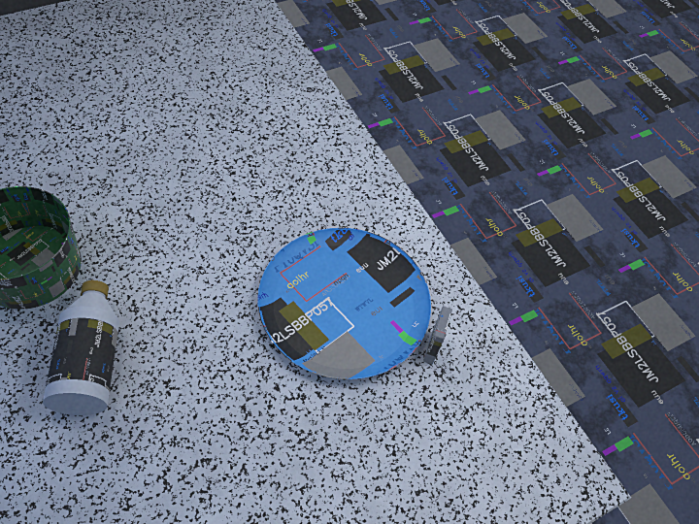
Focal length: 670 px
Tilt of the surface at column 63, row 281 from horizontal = 86°
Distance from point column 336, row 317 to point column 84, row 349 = 11.5 inches
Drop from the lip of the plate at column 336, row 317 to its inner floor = 0.6 inches
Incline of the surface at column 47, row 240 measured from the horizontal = 0°
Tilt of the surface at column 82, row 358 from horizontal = 15°
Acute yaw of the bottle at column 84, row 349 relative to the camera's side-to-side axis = 87°
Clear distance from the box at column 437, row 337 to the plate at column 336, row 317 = 0.3 inches
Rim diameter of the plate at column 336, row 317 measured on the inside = 8.5 inches
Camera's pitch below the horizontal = 57°
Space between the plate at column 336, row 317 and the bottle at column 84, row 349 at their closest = 6.4 inches
